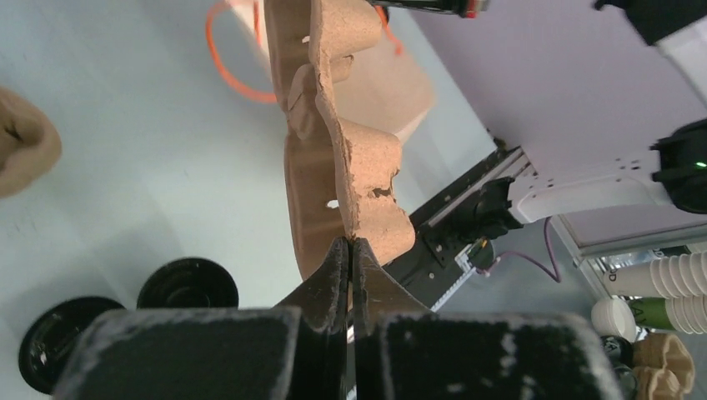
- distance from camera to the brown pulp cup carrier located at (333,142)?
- 5.9 in
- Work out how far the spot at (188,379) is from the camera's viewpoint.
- 1.2 in
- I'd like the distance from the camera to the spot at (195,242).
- 19.1 in
